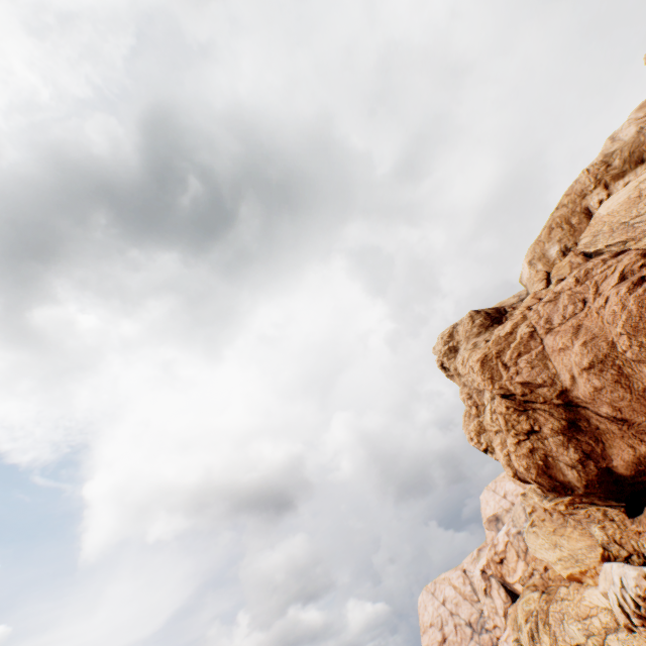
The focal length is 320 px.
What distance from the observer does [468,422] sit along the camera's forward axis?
30422mm

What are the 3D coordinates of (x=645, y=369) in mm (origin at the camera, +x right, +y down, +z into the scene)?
(17129, 2493, 17156)

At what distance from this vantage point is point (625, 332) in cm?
1777

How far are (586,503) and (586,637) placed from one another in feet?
71.9

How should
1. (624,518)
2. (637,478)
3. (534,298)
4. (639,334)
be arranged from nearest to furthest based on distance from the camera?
(639,334) → (637,478) → (534,298) → (624,518)

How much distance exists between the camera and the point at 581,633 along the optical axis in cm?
5438

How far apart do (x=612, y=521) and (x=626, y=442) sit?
163 ft

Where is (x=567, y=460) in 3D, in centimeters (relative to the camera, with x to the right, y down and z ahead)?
(1604, 903, 2117)

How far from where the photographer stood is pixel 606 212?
83.0 feet

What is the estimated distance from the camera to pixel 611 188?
91.7 ft

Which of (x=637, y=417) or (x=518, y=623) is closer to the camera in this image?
(x=637, y=417)

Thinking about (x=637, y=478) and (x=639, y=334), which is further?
(x=637, y=478)

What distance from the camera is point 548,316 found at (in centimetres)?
2266

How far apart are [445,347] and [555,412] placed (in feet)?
58.8

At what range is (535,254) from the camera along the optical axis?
3250 cm

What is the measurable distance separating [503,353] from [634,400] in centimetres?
767

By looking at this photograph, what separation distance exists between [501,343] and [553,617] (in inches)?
2721

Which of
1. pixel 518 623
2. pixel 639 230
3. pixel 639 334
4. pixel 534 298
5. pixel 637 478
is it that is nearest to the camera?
pixel 639 334

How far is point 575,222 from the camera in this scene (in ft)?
97.0

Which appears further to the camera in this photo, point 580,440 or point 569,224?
point 569,224

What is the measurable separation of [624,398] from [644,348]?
298cm

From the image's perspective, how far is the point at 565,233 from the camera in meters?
30.2

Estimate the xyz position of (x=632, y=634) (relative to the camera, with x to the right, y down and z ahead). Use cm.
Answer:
(4714, 4745, 4922)
